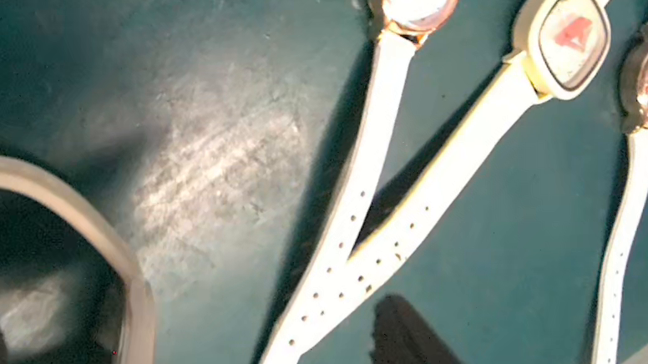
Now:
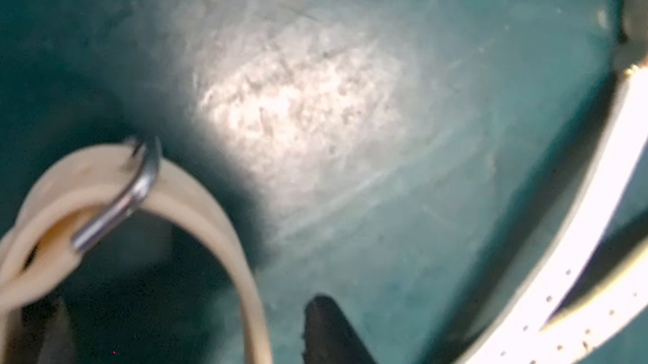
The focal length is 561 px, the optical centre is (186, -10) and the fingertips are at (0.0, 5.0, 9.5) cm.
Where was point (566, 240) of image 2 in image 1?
[356, 170]
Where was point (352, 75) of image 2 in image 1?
[171, 70]
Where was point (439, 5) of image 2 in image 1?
[226, 8]
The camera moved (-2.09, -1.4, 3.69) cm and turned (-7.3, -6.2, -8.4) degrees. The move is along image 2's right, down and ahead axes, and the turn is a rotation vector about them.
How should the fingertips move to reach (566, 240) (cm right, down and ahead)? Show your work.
Same point in image 1: (356, 170)
Lens distortion: small
Without the rotation = (356, 170) rotated by (7.3, 6.2, 8.4) degrees = (394, 126)
Disparity in x = 394 - 566 = -172 px
Pixels from centre = 394 - 186 = 208 px
Depth = (focal length * move right - pixels from centre * move ahead) / disparity = (561 * (-2.09) - 208 * 3.69) / (-172) = (-1172.49 - 767.52) / (-172) = -1940.01 / (-172) = 11.3 cm
Right of the camera ≈ 7.7 cm
Down from the camera ≈ 4.7 cm
Offset = (right, down, depth) - fingertips = (7.7, 4.7, 11.3) - (0.0, 5.0, 9.5) = (7.7, -0.3, 1.8) cm
Between the fingers? no
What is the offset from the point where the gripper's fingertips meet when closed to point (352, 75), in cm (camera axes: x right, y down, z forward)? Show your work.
Same point in image 1: (171, 70)
Lens distortion: small
Without the rotation = (171, 70) rotated by (7.3, 6.2, 8.4) degrees = (225, 0)
Disparity in x = 225 - 352 = -127 px
Pixels from centre = 225 - 186 = 39 px
Depth = (focal length * move right - pixels from centre * move ahead) / disparity = (561 * (-2.09) - 39 * 3.69) / (-127) = (-1172.49 - 143.91) / (-127) = -1316.4 / (-127) = 10.4 cm
Right of the camera = (x - centre x) * depth / focal length = (352 - 186) * 10.4 / 561 = 3.1 cm
Down from the camera = (y - centre y) * depth / focal length = (75 - (-10)) * 10.4 / 561 = 1.6 cm
Offset = (right, down, depth) - fingertips = (3.1, 1.6, 10.4) - (0.0, 5.0, 9.5) = (3.1, -3.4, 0.9) cm
Between the fingers? no
